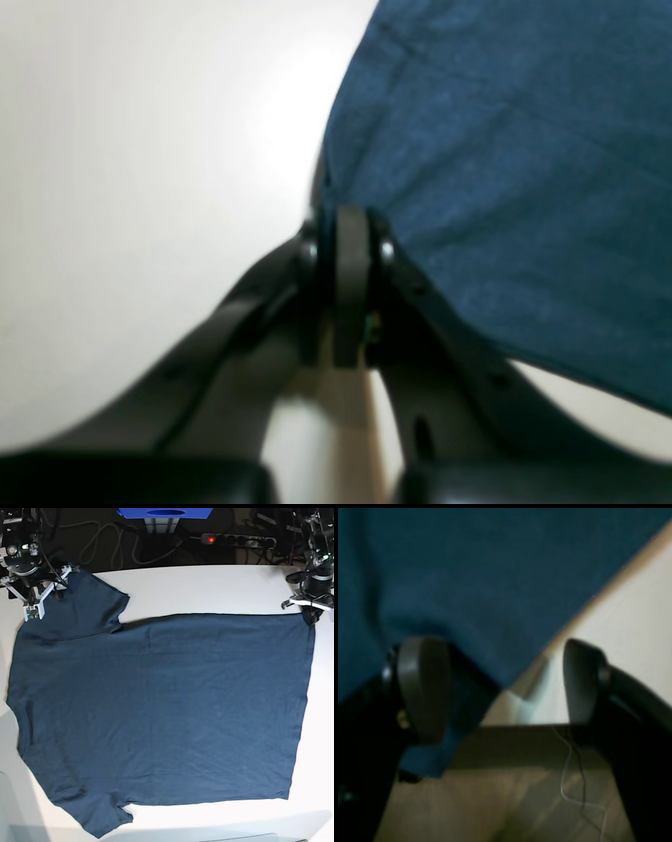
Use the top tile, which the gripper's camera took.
between the spot at (466, 441) and the spot at (253, 182) which is further from camera
=> the spot at (253, 182)
How far is the spot at (253, 182) located from the spot at (30, 380), in centimetres?
=> 8.6 cm
Depth reading at the spot at (15, 159), in centimetres?
=> 11.7 cm
How far apart are the spot at (466, 441) and the spot at (62, 142) in real space, point to point, in centimetres?
=> 13.9 cm
